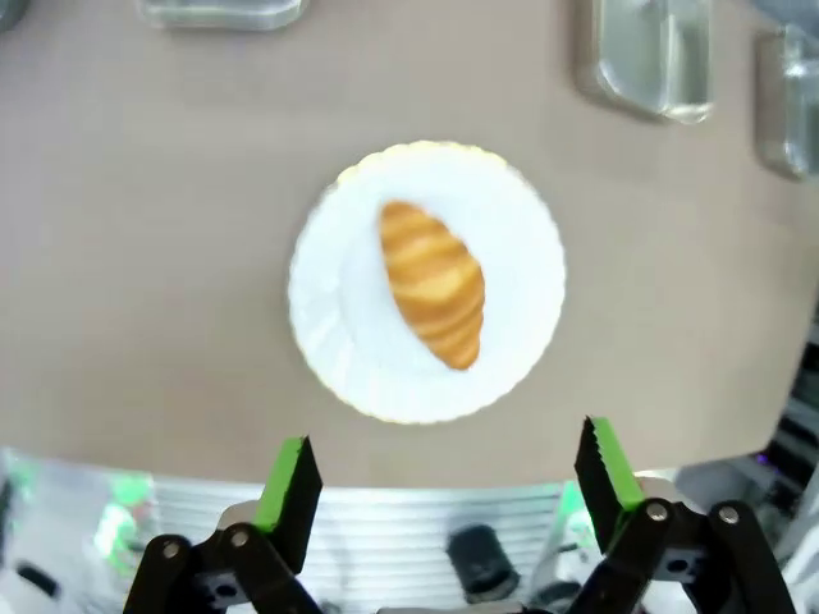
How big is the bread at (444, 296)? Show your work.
True size ≈ 13.7 cm
Edge pixels: (396, 200), (475, 359)
Apparent size = √((475 - 396)² + (359 - 200)²) = 178 px
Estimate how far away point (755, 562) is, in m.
0.067
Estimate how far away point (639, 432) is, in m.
0.470
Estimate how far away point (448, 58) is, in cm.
32.7
